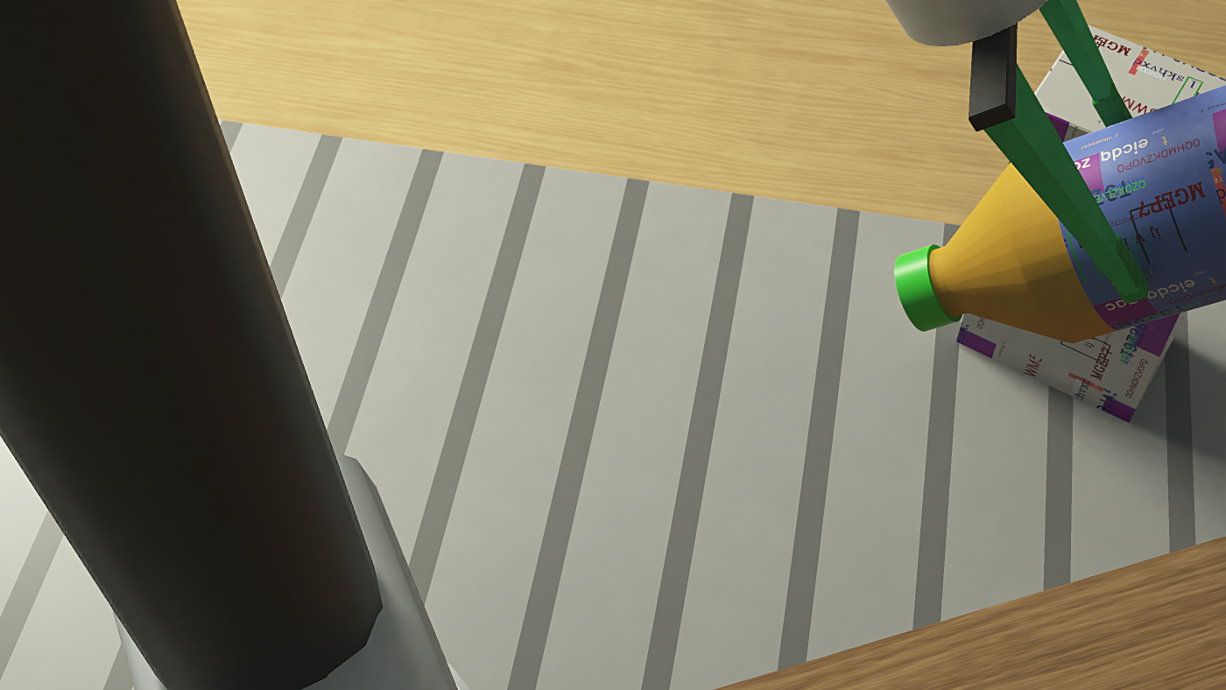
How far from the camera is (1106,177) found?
55.4 cm

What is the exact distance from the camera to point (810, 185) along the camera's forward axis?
1.726 m

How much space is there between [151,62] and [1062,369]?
22.13 inches

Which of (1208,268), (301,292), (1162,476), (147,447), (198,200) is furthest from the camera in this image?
(301,292)

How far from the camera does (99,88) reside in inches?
12.42

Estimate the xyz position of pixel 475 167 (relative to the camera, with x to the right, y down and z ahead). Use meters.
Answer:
(-0.073, -0.094, 0.890)

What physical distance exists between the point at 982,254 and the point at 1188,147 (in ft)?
0.259

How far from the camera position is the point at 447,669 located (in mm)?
568

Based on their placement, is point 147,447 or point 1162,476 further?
point 1162,476

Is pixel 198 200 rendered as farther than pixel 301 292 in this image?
No

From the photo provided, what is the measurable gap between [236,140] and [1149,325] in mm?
478

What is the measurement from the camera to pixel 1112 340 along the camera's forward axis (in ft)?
2.502

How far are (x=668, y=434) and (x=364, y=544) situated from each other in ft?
0.901

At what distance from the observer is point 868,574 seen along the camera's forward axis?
2.444 feet

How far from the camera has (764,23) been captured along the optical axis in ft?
6.144

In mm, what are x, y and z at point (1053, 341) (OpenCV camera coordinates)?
(207, -1, 785)

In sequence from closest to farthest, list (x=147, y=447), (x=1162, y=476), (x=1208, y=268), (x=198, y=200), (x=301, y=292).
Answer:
(x=198, y=200) → (x=147, y=447) → (x=1208, y=268) → (x=1162, y=476) → (x=301, y=292)

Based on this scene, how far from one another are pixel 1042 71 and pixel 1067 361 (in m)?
1.118

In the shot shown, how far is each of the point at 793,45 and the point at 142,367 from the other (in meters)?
1.547

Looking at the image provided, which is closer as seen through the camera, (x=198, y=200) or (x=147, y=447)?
(x=198, y=200)

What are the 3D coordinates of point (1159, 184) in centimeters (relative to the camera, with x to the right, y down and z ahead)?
(17.7, -5.2, 54.3)

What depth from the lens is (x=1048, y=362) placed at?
797 millimetres

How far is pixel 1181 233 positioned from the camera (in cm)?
54.1
